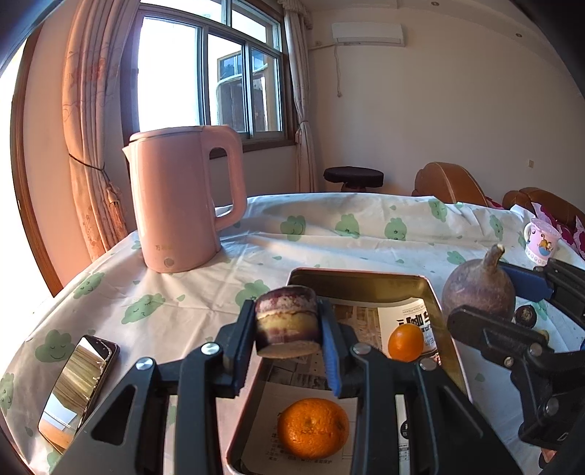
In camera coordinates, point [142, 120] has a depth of 32.2in.
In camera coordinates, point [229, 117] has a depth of 56.0in.
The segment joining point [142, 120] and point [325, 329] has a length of 49.2in.
